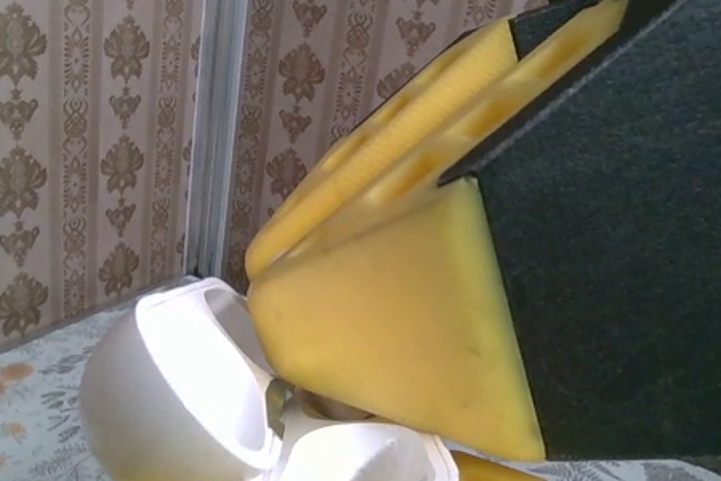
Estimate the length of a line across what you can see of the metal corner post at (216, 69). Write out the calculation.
True size ≈ 5.6 cm
Edge pixels: (199, 68), (242, 72)
Size in pixels = sqrt((242 - 199)^2 + (72 - 68)^2) = 43 px
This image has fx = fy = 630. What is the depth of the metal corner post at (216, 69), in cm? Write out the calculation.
Depth = focal length * true size / size in pixels = 630 * 5.6 / 43 = 82.0 cm
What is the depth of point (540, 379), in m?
0.07
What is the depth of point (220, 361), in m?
0.07
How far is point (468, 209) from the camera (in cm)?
6.2
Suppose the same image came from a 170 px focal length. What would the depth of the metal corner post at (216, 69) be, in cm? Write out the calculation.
Depth = focal length * true size / size in pixels = 170 * 5.6 / 43 = 22.1 cm
